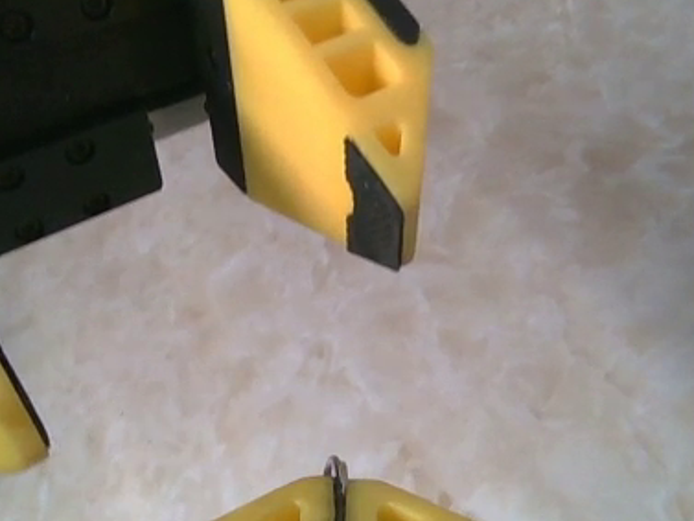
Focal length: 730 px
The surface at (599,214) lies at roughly 47.2 cm from the camera.
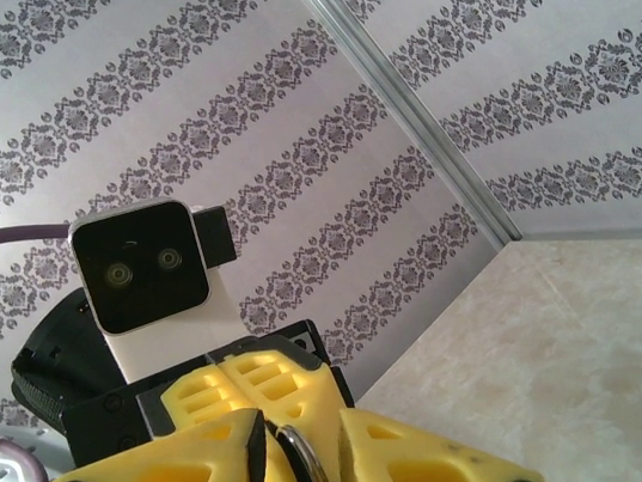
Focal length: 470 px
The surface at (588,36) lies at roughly 51.1 cm from the camera.
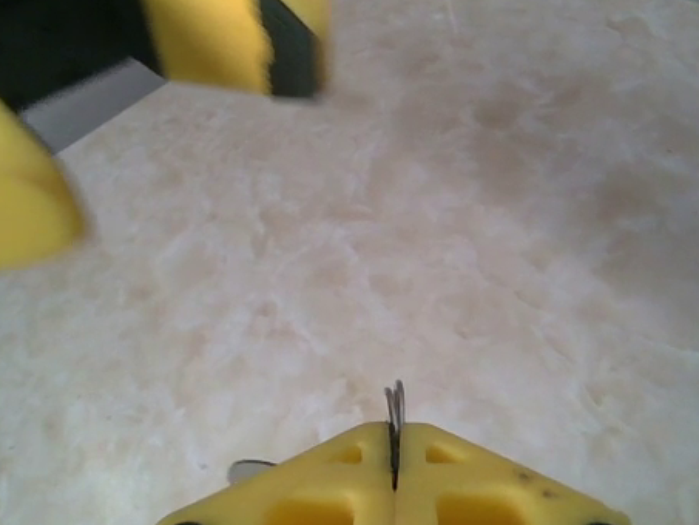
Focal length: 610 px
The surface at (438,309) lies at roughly 39.3 cm from the camera.
